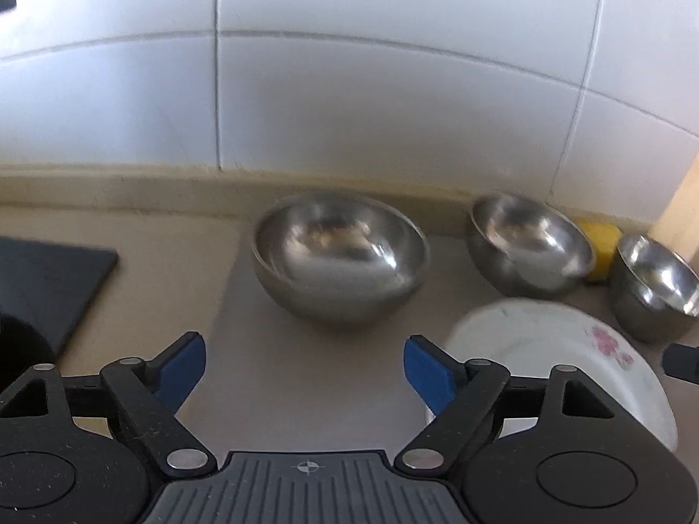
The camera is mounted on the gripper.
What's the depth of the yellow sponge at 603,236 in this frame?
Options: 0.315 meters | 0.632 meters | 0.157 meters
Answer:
0.315 meters
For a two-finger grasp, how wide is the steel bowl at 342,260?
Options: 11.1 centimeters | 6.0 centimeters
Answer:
11.1 centimeters
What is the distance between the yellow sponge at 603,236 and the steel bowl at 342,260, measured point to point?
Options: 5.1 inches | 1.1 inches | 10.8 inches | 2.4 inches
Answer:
10.8 inches
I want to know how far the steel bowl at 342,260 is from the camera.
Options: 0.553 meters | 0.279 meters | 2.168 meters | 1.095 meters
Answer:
0.279 meters
